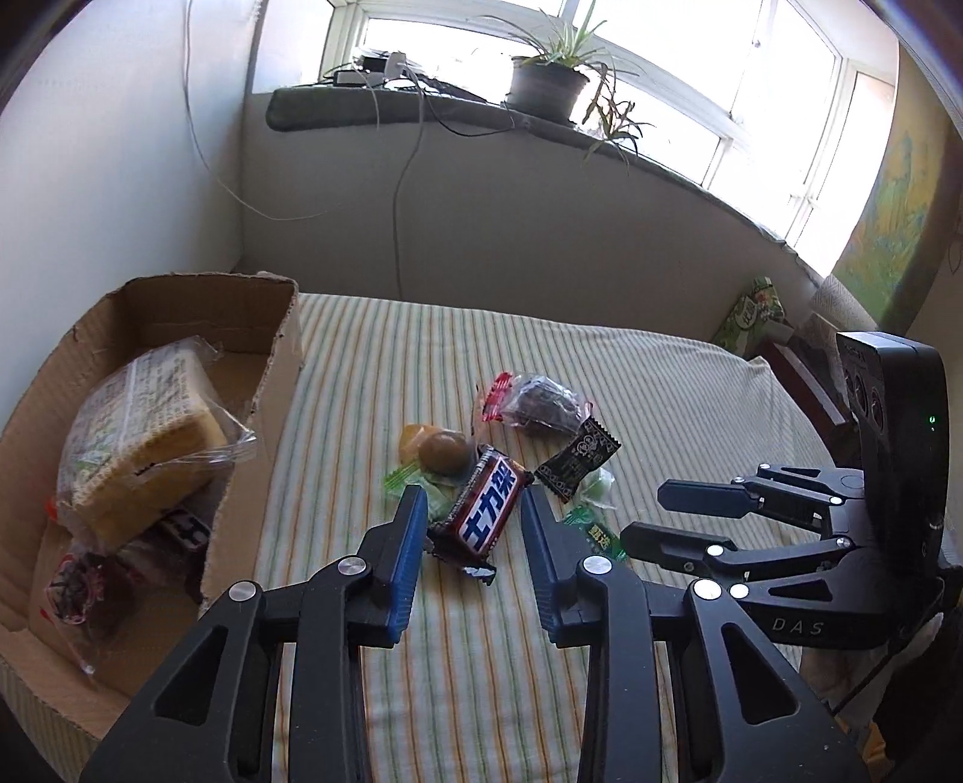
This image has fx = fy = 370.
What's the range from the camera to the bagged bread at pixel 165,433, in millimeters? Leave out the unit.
98
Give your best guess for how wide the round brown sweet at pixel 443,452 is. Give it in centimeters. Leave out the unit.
3.0
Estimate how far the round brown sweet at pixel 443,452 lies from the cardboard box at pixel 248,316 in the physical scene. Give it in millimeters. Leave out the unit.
161
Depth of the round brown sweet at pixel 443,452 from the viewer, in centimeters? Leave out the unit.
20.4
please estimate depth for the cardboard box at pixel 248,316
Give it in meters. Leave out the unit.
0.214
